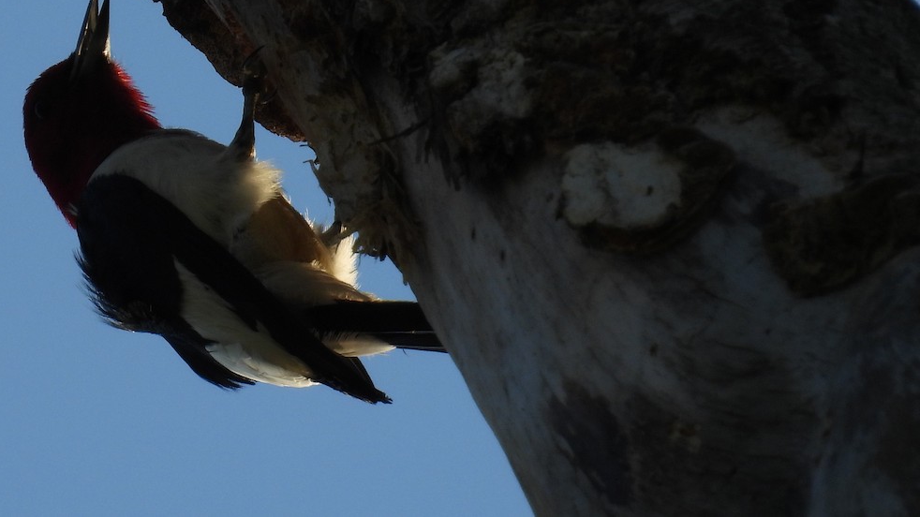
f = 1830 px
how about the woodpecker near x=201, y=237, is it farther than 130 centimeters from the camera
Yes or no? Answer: no
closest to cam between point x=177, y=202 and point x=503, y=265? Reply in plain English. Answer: It looks like point x=503, y=265 is nearer.
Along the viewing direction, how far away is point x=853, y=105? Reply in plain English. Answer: Around 38.6 centimeters.
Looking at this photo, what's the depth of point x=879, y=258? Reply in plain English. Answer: The camera is 36.6 centimeters from point x=879, y=258.
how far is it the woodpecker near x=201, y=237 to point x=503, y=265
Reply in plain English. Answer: I'd say 22.8 centimeters.
